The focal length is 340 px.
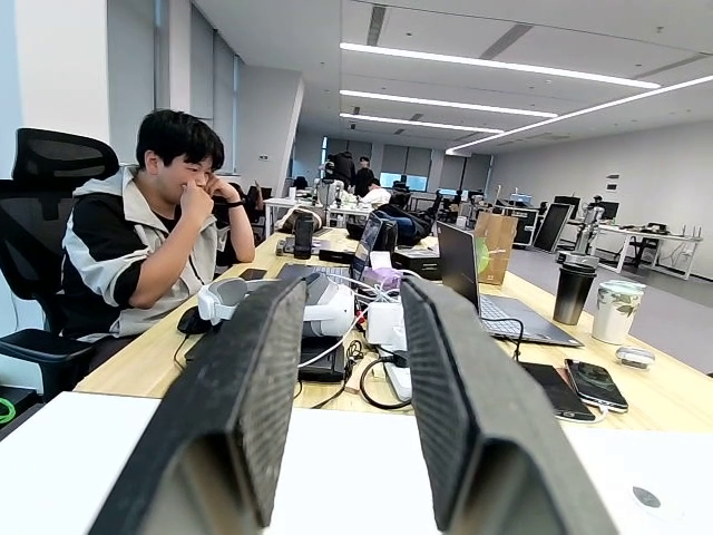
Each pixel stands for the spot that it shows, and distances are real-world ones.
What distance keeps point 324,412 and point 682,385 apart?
0.744 metres

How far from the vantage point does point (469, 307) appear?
0.077 metres

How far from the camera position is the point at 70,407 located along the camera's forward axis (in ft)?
1.437

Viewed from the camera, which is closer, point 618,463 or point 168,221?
point 618,463

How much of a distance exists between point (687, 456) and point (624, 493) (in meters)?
0.165

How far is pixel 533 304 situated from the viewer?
45.32 inches

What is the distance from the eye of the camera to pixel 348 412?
48.7cm

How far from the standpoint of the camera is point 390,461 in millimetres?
410

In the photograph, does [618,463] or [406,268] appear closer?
[618,463]

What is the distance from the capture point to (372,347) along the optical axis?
70.1 centimetres

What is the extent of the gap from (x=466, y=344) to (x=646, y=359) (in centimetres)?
91.9

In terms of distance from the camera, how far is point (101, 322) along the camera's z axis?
2.851 ft

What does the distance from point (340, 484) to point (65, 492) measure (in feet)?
0.892

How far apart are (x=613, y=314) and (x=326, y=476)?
33.08 inches

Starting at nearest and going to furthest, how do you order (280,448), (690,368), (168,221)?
(280,448), (690,368), (168,221)

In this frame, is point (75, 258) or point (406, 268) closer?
point (75, 258)

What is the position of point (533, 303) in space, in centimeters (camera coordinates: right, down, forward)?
(61.8, 9.5, 116.6)

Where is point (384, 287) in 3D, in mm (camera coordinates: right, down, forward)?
(98, 34, 1079)

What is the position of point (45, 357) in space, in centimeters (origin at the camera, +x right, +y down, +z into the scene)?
(-72.4, 19.1, 78.8)

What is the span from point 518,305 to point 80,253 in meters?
1.235

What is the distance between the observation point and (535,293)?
4.221ft

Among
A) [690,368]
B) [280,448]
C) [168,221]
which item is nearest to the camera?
[280,448]

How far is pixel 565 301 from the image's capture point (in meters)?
0.993
